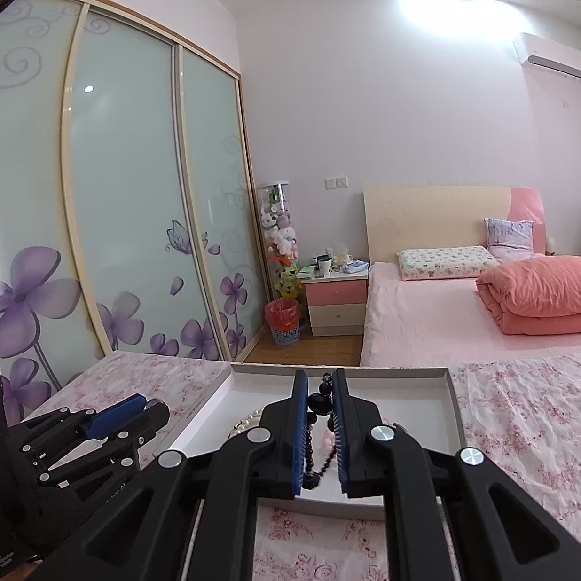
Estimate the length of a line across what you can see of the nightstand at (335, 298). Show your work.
Actual span ≈ 45.9 cm
Endpoints: (334, 272), (337, 334)
Span in pixels = √((337 − 334)² + (334 − 272)²) = 62 px
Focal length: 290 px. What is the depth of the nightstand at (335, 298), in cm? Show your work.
Depth = focal length × actual span ÷ span in pixels = 290 × 45.9 ÷ 62 = 214.7 cm
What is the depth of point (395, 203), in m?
1.993
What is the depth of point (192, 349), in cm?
149.1
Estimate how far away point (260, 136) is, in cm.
204.9
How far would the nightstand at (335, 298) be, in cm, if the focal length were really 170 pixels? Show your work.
Depth = focal length × actual span ÷ span in pixels = 170 × 45.9 ÷ 62 = 125.9 cm
